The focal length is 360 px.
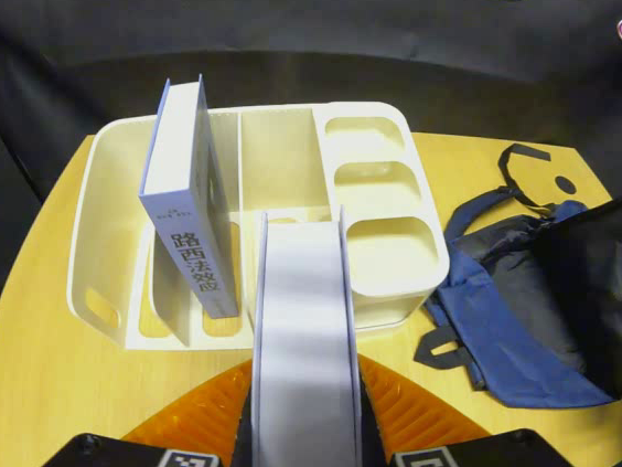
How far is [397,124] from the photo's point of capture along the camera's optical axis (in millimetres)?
363

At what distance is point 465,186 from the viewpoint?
0.574 meters

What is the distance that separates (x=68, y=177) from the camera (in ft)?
1.769

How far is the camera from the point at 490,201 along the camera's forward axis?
52.2 centimetres

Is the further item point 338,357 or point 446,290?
point 446,290

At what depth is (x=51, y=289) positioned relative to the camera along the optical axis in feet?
1.291

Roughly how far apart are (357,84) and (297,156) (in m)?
0.238

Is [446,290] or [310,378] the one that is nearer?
[310,378]

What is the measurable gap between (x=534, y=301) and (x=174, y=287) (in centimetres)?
46.0

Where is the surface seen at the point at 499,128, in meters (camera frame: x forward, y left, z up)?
(0.619, -0.392, 0.241)

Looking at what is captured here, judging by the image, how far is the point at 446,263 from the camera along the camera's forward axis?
30.3 centimetres

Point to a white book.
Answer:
(304, 368)

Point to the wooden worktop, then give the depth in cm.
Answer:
(62, 390), 31.0 cm

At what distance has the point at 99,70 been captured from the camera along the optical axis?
0.472m

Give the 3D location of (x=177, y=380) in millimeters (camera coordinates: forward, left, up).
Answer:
(341, 149, -189)

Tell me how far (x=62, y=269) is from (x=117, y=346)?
0.171 meters

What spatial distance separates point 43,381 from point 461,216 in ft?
2.122

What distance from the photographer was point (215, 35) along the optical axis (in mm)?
457

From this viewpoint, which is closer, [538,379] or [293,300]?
[293,300]

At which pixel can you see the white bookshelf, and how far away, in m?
(117,257), 0.362 m
